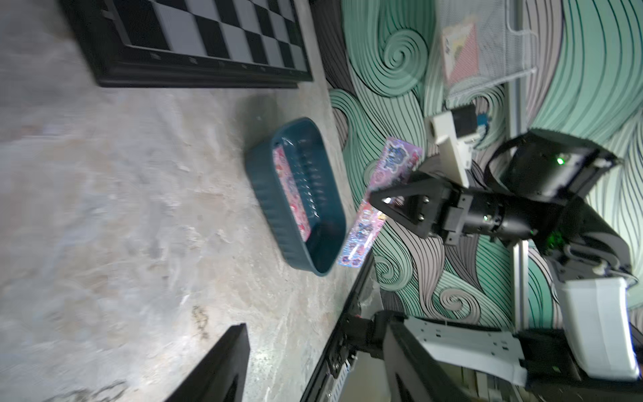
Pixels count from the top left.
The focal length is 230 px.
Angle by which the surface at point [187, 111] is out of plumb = 90°
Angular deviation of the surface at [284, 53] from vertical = 89°
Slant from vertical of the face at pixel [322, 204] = 11°
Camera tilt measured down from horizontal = 30°
